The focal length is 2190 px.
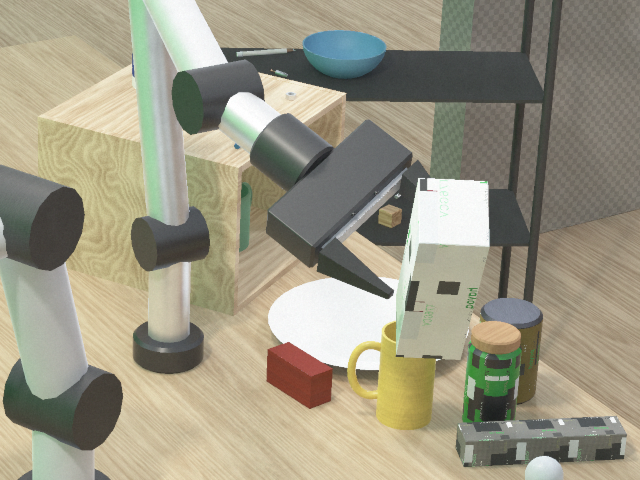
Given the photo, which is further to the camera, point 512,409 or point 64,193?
point 512,409

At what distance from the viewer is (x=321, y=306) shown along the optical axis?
2788mm

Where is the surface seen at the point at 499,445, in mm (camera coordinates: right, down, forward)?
(202, 231, 2462)

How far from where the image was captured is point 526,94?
3.982 metres

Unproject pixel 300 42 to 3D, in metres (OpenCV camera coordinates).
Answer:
(-0.052, -0.525, 5.822)

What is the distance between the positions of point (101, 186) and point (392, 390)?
0.514 meters

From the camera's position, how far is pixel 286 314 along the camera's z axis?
274.8cm

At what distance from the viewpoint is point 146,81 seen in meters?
2.519

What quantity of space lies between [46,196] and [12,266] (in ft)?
0.301

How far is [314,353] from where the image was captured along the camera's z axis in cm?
266.4

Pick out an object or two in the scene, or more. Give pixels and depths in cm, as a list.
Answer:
- mug [397, 383]: 251.1 cm
- box [540, 440]: 246.8 cm

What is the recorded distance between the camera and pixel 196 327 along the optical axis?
104.89 inches

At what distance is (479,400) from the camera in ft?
8.239

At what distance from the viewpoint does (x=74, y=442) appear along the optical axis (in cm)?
223.3

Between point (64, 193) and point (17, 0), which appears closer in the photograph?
point (64, 193)

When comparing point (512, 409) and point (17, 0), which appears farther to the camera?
point (17, 0)

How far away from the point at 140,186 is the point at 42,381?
585mm

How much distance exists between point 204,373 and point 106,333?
0.155 meters
